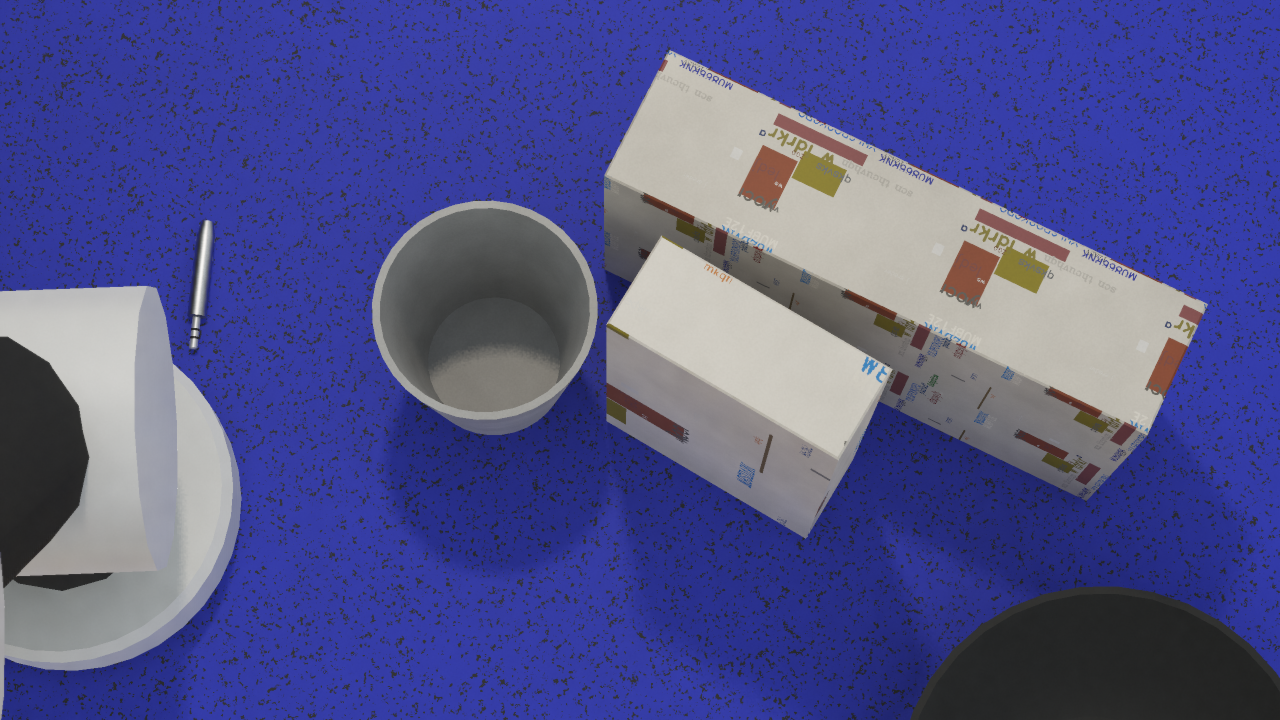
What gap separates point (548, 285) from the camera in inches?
46.54

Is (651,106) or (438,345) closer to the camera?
(651,106)

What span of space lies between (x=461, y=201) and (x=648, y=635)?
20.0cm

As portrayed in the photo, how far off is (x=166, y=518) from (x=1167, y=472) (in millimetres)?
417

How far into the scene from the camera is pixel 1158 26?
1.253m

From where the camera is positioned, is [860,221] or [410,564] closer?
[860,221]

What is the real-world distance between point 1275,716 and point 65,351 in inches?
19.47

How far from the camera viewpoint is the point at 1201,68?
4.099 ft

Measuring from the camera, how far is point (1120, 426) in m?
1.076

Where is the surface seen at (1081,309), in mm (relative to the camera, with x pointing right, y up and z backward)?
(163, 19, -1080)

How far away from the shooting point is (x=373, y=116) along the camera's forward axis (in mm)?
1241

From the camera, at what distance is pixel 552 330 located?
3.989ft

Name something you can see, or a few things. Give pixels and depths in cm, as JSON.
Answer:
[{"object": "box", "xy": [737, 386], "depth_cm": 103.7}]

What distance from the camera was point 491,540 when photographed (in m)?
1.201

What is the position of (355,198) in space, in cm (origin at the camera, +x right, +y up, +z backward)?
(-12.0, 6.8, -123.3)

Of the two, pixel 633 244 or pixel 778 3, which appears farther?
pixel 778 3

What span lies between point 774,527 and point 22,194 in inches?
13.64

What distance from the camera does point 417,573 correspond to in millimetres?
1198
